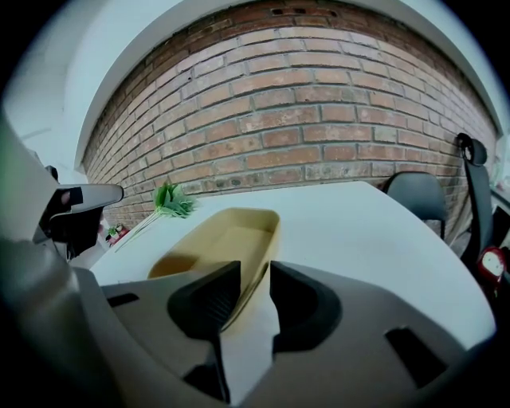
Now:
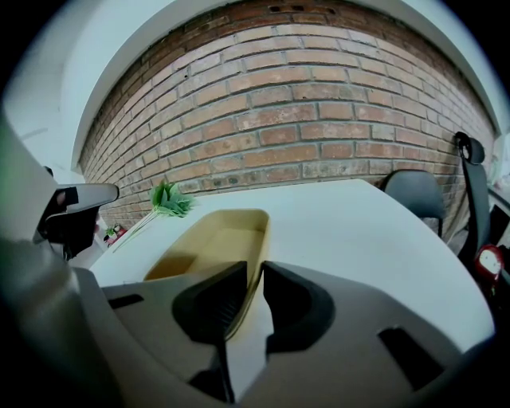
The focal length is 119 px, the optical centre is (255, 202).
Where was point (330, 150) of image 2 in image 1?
[332, 152]
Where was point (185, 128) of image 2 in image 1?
[188, 130]
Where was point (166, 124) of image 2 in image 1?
[169, 126]
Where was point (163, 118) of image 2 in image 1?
[167, 119]
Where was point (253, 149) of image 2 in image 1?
[256, 151]
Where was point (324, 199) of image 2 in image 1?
[327, 201]
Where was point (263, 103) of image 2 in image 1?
[266, 105]
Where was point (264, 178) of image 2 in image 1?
[266, 180]
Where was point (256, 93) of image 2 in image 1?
[259, 96]
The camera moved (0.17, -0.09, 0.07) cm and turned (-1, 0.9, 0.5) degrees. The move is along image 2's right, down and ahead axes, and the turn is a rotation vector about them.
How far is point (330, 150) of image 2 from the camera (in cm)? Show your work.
Match in image 1: (332, 152)
Lens distortion: too large to triangulate
Depth by eye ≈ 30.8 cm
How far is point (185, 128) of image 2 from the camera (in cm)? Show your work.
Match in image 1: (188, 130)
Lens distortion: too large to triangulate
Depth by eye ≈ 33.9 cm
